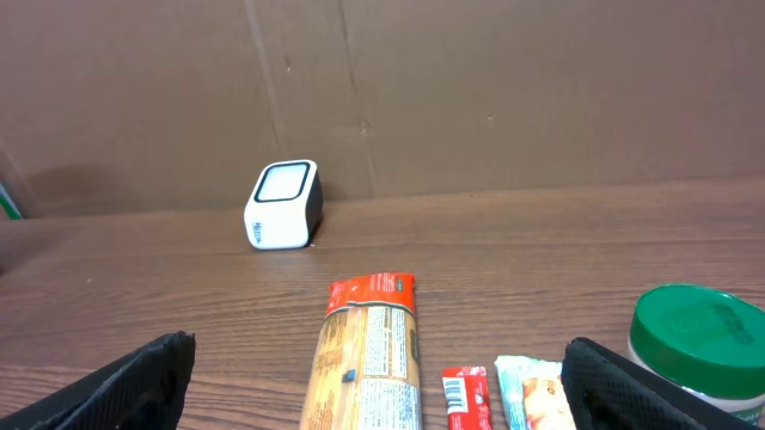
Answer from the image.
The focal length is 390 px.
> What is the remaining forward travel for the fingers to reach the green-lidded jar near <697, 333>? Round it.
around 9cm
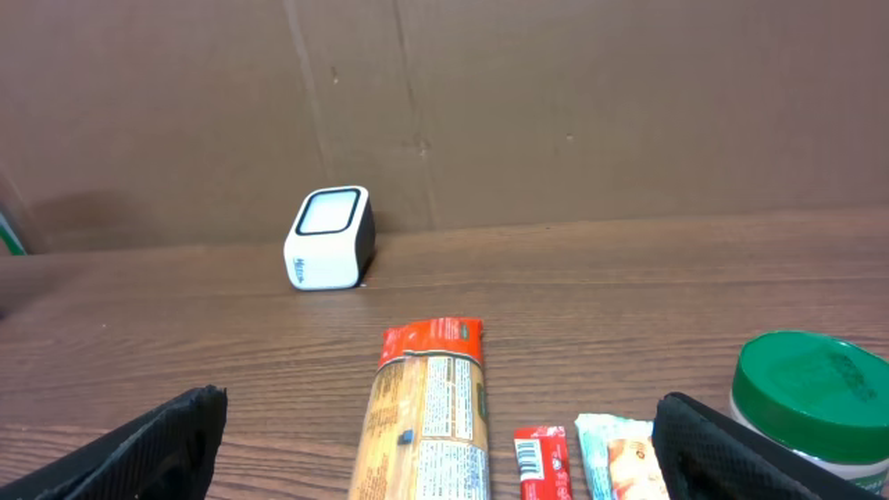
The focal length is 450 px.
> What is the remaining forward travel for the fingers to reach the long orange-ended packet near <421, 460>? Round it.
around 12cm
